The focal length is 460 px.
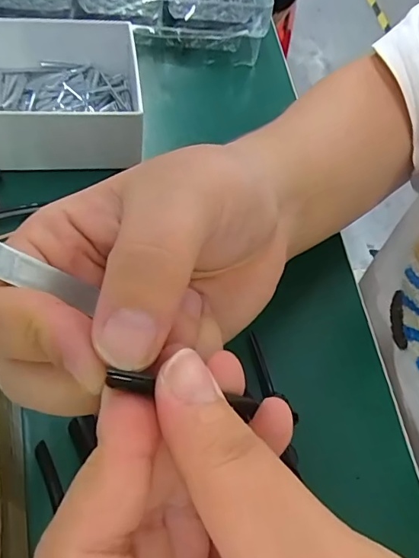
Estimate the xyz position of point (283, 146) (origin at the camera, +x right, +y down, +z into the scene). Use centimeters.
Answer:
(3.1, -5.5, 19.9)

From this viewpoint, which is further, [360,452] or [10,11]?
[10,11]

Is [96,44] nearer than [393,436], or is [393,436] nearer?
[393,436]

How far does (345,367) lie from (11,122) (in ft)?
0.839

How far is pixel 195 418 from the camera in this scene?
9.6 centimetres

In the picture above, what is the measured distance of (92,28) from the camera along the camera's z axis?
1.083 ft

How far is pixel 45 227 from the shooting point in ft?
0.445

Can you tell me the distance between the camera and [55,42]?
331 mm

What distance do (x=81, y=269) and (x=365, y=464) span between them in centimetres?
21.6

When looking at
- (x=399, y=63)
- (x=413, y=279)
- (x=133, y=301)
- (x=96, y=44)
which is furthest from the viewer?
(x=96, y=44)

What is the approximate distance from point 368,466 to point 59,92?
32.2 cm

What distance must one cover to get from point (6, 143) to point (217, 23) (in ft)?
0.669

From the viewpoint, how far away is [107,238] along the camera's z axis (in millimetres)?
137

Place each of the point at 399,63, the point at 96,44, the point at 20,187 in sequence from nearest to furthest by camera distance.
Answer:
the point at 399,63 → the point at 20,187 → the point at 96,44

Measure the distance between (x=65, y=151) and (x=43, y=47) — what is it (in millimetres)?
94

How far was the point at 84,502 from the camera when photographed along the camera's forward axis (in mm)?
87

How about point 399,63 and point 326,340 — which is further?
point 326,340

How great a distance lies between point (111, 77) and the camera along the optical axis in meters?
0.352

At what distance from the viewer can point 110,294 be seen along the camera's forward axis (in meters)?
0.105

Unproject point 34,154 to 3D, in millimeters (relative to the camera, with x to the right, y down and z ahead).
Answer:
(-111, -78, 293)

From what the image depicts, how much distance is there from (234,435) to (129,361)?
2.8 cm

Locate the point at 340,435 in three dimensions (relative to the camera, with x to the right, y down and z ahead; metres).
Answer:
(0.081, 0.097, 0.285)

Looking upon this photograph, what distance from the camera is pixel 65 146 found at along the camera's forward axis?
0.292 meters
